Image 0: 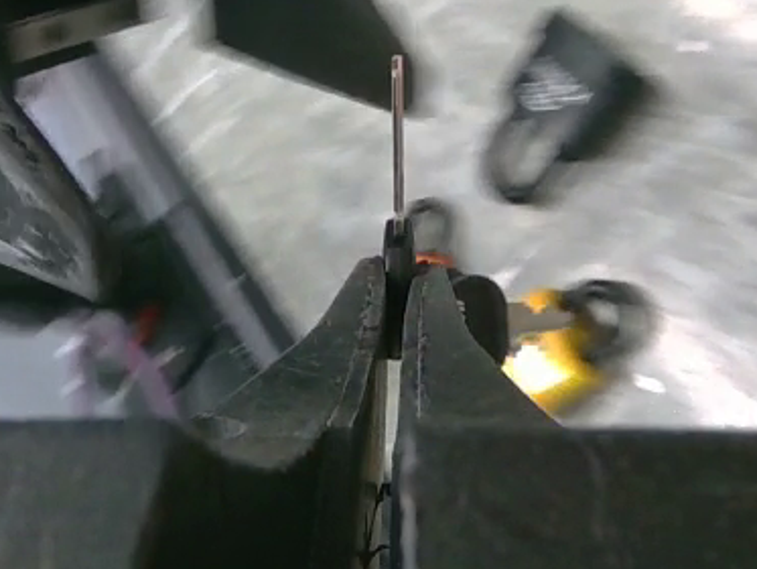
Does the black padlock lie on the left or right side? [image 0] Right.
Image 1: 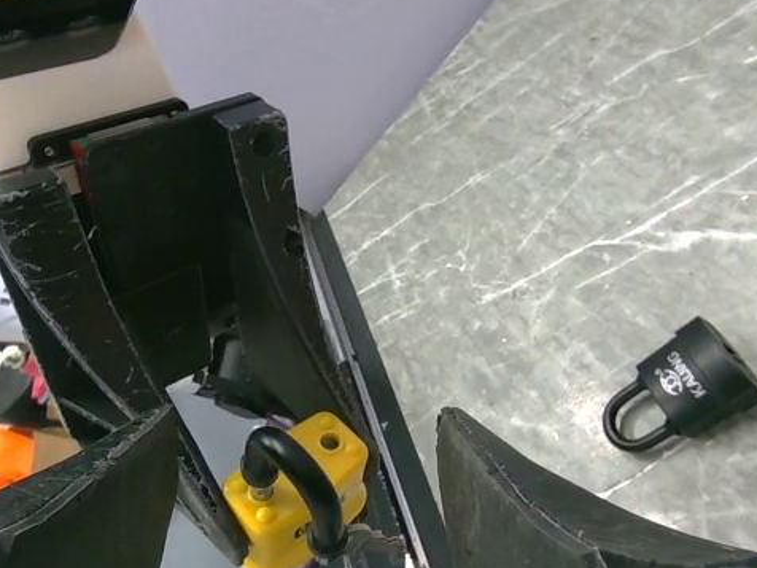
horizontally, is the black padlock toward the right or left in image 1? Right.
